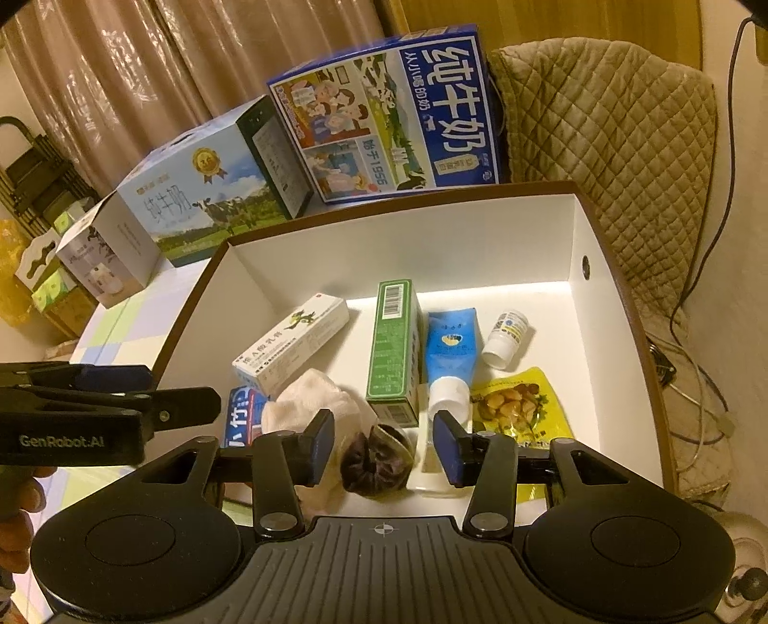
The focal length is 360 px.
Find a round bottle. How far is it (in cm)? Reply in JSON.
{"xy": [506, 336], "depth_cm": 28.4}
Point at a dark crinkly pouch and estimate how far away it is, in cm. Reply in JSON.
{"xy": [375, 461], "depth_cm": 24.2}
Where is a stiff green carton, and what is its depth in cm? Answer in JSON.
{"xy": [391, 355], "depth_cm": 26.8}
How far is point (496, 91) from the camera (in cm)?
35.8
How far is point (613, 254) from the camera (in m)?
0.196
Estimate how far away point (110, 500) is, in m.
0.051
